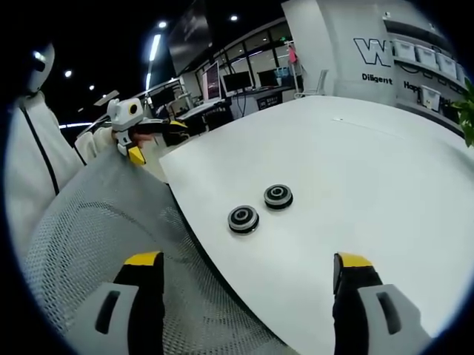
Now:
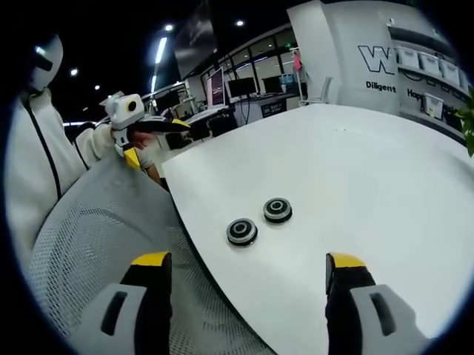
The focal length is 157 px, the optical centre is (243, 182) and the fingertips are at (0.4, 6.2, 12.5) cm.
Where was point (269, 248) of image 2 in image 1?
[271, 235]
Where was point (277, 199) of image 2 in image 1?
[277, 185]
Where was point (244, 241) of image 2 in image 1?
[245, 227]
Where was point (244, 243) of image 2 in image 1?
[246, 230]
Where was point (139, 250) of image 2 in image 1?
[138, 242]
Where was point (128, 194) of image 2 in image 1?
[127, 188]
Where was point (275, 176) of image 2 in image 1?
[274, 164]
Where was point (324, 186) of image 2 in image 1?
[323, 173]
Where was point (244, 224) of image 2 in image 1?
[245, 211]
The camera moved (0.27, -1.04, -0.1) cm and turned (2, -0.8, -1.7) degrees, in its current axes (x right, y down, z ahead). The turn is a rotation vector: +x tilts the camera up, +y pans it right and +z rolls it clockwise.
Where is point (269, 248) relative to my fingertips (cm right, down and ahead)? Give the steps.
Match in image 1: (271, 235)
Lens distortion: small
With the camera's turn undone = (271, 235) rotated by (-2, 0.8, 1.7) degrees = (272, 242)
Disparity in y = 242 - 248 = -6 px, too small to triangulate
Depth ~ 19.4 cm
Right of the camera ~ 3.5 cm
Down from the camera ~ 8.9 cm
Offset = (right, down, depth) - fingertips = (3.5, 8.9, 19.4) - (0.4, 6.2, 12.5) = (3.1, 2.7, 6.9) cm
Between the fingers? no
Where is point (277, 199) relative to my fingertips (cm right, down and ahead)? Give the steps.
Match in image 1: (277, 185)
Lens distortion: small
With the camera's turn undone = (277, 185) rotated by (-2, 0.8, 1.7) degrees = (279, 192)
Disparity in y = 192 - 199 = -7 px, too small to triangulate
Depth ~ 24.2 cm
Right of the camera = (x - centre x) * depth / focal length = (277 - 243) * 24.2 / 157 = 5.2 cm
Down from the camera = (y - centre y) * depth / focal length = (199 - 182) * 24.2 / 157 = 2.6 cm
Offset = (right, down, depth) - fingertips = (5.2, 2.6, 24.2) - (0.4, 6.2, 12.5) = (4.8, -3.6, 11.7) cm
Between the fingers? no
